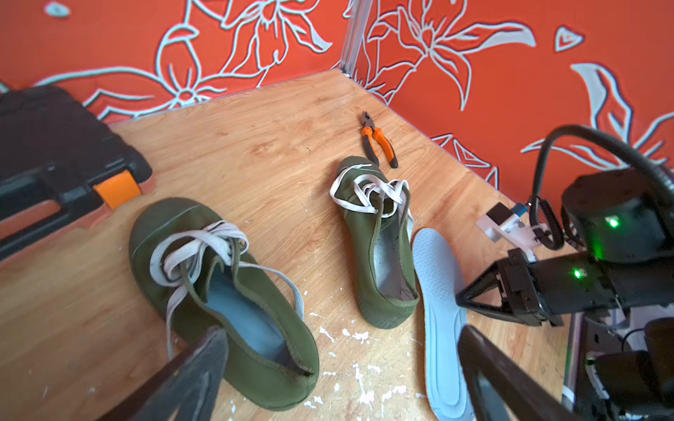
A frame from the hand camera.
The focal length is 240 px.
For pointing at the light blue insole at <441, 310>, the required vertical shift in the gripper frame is down.
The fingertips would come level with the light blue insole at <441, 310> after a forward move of 16.5cm.
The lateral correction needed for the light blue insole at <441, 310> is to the right.
